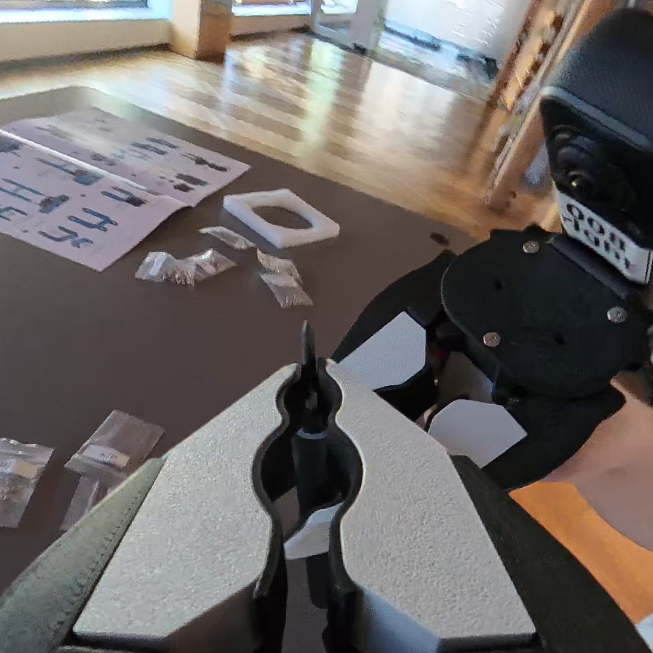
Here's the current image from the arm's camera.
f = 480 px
1. Camera-to-point [215, 466] range? Report lengths in cm.
roughly 9.0 cm
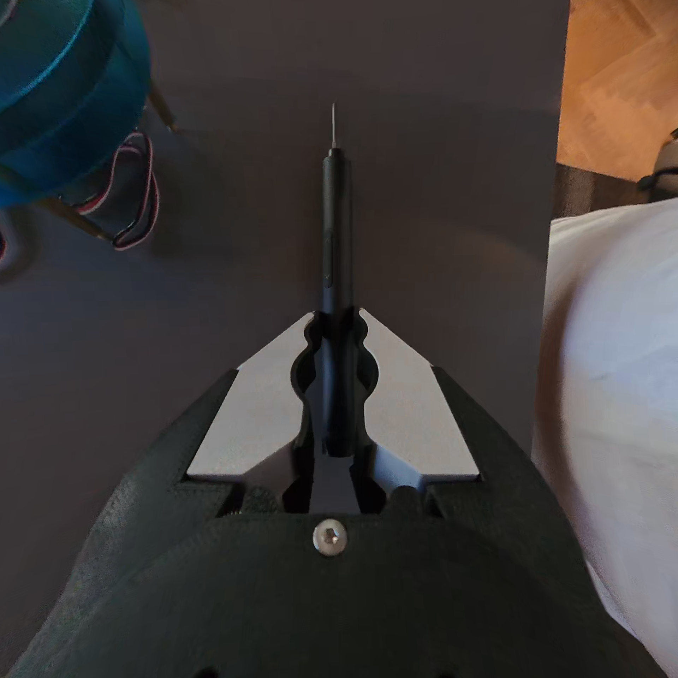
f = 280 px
2. Camera-to-point [87, 88] range? Report lengths in cm.
roughly 9.1 cm
